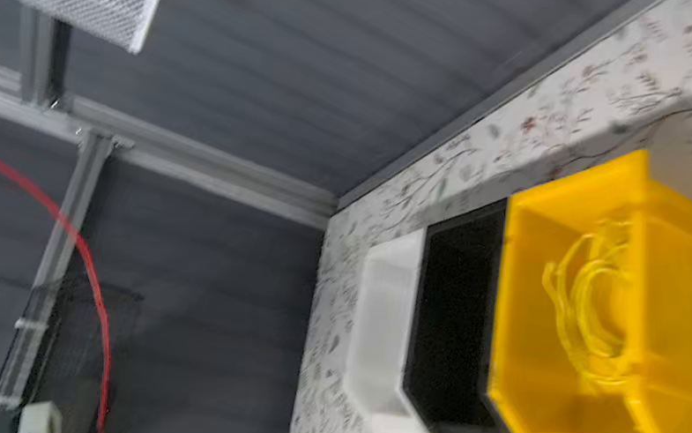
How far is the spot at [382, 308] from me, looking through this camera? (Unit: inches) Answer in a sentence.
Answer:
The depth of the spot at [382, 308] is 25.2 inches.
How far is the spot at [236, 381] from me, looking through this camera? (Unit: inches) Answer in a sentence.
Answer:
The depth of the spot at [236, 381] is 37.1 inches.
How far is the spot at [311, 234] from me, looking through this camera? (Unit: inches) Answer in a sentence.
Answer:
The depth of the spot at [311, 234] is 41.6 inches.
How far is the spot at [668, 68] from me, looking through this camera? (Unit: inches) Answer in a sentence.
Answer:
The depth of the spot at [668, 68] is 17.1 inches.
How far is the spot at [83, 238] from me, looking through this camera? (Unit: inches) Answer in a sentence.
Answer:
The depth of the spot at [83, 238] is 35.3 inches.
